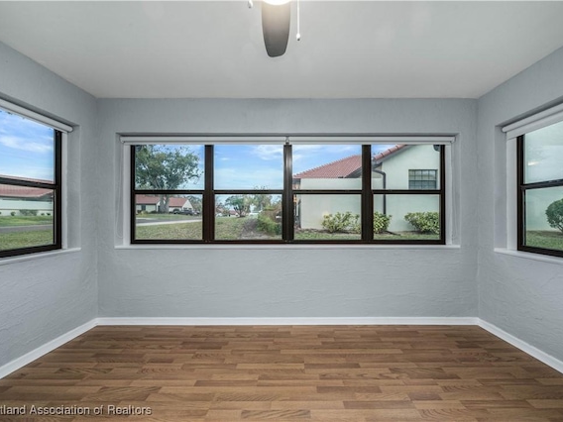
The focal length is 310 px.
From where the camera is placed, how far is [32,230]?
9.62 ft

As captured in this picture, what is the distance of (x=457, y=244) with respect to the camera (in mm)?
3520

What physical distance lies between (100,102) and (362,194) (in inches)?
125

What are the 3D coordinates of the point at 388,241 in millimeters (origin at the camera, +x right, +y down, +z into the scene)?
(1267, 359, 3649)

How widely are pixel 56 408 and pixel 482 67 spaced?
13.8 ft

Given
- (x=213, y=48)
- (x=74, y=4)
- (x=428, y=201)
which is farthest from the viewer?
(x=428, y=201)

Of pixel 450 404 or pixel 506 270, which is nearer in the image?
pixel 450 404

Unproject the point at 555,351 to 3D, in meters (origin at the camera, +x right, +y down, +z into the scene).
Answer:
(2.25, 1.15, 2.49)

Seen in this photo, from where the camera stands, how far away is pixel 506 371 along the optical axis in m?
2.44

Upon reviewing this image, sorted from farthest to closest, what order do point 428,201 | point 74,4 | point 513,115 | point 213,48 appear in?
point 428,201
point 513,115
point 213,48
point 74,4

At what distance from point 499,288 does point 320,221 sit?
78.1 inches

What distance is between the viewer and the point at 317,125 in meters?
3.48

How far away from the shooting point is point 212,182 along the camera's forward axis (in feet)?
12.2

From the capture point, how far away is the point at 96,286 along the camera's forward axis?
11.6 ft

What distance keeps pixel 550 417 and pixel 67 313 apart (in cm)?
401

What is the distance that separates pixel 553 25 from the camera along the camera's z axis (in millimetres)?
2080

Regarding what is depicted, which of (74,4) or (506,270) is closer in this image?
(74,4)

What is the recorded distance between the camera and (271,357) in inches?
108

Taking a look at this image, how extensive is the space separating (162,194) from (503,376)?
12.3 ft

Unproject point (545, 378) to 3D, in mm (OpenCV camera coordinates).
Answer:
(2034, 1293, 2338)

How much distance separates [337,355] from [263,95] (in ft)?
8.94

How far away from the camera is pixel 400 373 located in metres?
2.43

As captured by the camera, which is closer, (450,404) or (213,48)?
(450,404)
